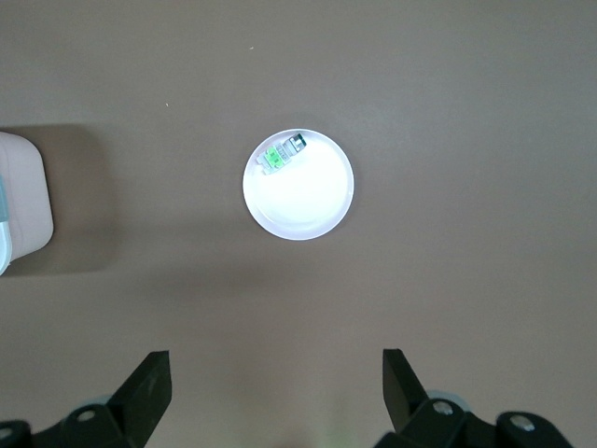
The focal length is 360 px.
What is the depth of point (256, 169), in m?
0.607
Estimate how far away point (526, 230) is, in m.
0.627
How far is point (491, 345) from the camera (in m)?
0.661
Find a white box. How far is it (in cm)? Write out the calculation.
Position in the image: (28, 231)
Endpoints: (26, 140), (26, 254)
Size in pixels = 254 - 140 = 114 px
Real size ~ 18.4 cm
Distance = focal length * real size / size in pixels = 360 * 18.4 / 114 = 58.1 cm
